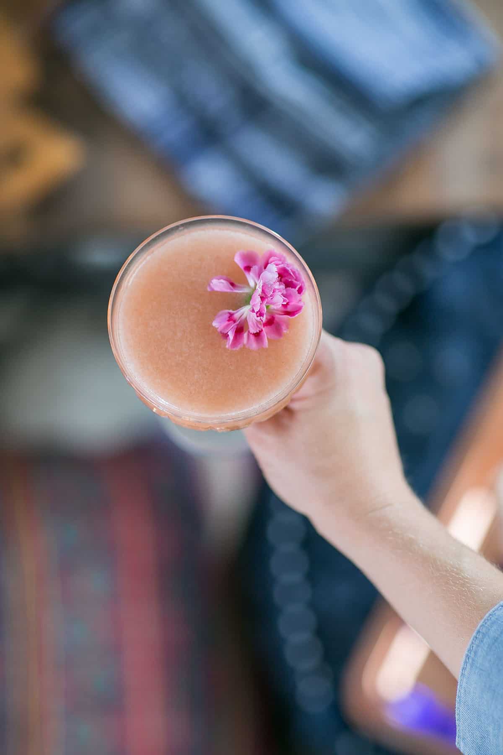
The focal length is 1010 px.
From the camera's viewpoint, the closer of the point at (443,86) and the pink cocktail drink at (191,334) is the pink cocktail drink at (191,334).
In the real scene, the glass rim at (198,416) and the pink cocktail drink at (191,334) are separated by 1.4 inches, point to point.
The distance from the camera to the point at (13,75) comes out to 24.2 inches.
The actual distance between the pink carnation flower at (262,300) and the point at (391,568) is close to 5.3 inches.
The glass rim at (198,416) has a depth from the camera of 16.9 inches.
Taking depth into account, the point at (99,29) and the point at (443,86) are 8.6 inches apart.
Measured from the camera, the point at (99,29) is 24.8 inches away.
